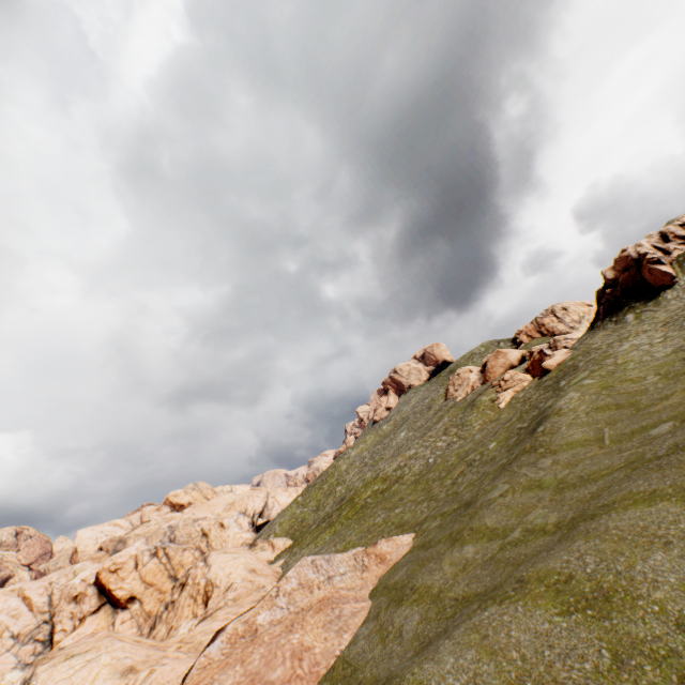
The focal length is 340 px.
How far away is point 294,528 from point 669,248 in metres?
69.6

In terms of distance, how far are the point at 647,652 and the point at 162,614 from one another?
41.1 metres

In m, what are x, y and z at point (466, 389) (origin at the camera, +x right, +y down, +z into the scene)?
(26.96, 10.15, 74.69)

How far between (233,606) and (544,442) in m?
20.5

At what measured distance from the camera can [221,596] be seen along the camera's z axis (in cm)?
2272

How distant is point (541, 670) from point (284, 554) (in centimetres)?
5250

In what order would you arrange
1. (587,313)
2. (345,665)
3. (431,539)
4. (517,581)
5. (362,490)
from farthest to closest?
(587,313)
(362,490)
(431,539)
(345,665)
(517,581)

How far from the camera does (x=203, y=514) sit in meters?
75.9

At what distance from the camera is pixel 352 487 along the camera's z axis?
67.2m

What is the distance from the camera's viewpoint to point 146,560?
209 feet

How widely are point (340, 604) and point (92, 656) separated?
1748cm

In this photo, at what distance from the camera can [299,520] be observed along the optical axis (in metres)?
69.6

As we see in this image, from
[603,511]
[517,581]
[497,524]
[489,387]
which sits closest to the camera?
[517,581]

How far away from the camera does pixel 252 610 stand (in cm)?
1466

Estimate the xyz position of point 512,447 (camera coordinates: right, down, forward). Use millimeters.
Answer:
(10997, 6834, 22203)

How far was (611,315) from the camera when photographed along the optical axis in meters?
32.2

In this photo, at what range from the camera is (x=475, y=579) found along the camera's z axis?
958 cm

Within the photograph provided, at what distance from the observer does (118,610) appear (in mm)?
60250

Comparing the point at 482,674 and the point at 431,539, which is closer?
the point at 482,674

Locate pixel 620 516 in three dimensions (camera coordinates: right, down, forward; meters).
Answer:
(5.68, 3.56, 7.00)

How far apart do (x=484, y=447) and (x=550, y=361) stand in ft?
36.8

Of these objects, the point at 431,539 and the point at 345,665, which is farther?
the point at 431,539

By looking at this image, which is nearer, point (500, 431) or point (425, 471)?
point (500, 431)
